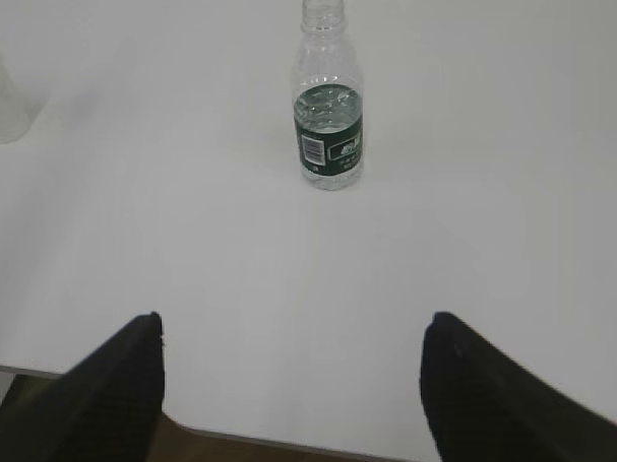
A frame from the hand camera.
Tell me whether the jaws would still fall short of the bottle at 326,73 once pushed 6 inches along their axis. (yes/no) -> Yes
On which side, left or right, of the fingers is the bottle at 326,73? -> right
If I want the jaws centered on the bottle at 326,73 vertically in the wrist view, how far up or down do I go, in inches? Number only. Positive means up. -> +0.8
